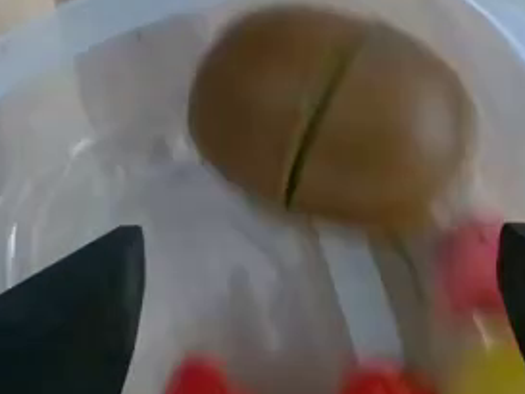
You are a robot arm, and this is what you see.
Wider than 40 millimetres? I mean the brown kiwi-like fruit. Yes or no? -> yes
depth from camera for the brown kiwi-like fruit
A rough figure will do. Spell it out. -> one hundred thirty-four millimetres
